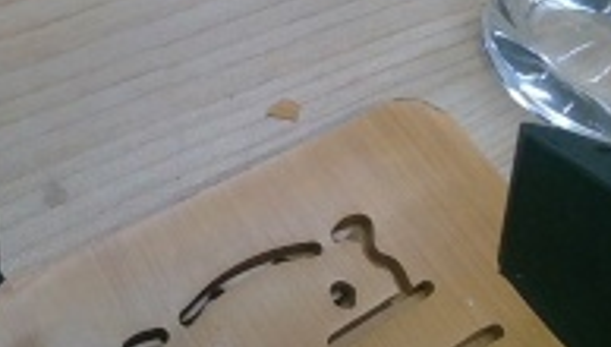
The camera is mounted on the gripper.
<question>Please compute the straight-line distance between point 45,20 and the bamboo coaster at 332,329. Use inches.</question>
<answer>~4.3 in</answer>
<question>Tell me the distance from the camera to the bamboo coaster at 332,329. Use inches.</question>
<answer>~5.9 in</answer>
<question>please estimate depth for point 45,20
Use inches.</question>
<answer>~7.0 in</answer>
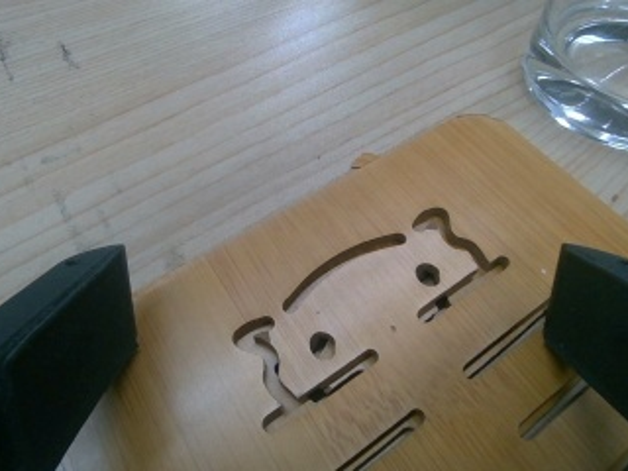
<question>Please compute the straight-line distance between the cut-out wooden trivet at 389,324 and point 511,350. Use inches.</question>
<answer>~1.0 in</answer>
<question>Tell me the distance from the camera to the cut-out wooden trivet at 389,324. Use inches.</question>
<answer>~3.9 in</answer>
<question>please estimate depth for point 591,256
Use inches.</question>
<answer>~3.1 in</answer>
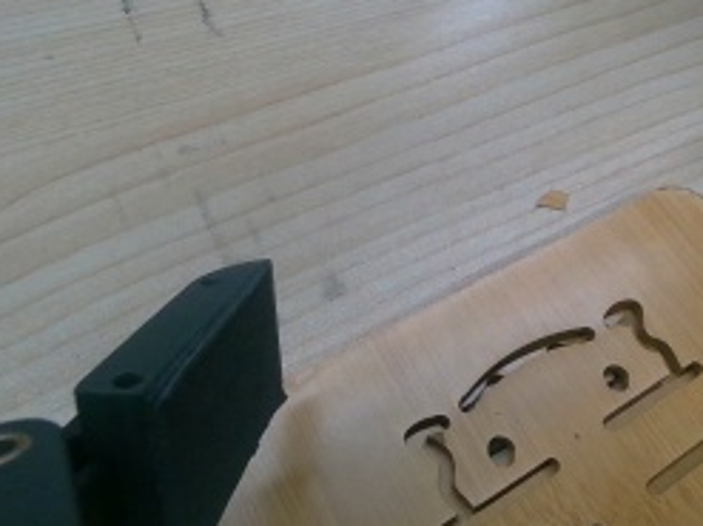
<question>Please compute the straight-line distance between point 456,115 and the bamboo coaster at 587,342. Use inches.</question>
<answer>~3.1 in</answer>
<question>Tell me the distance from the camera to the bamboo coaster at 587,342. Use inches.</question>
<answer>~5.4 in</answer>
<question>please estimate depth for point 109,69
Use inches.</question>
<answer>~7.4 in</answer>
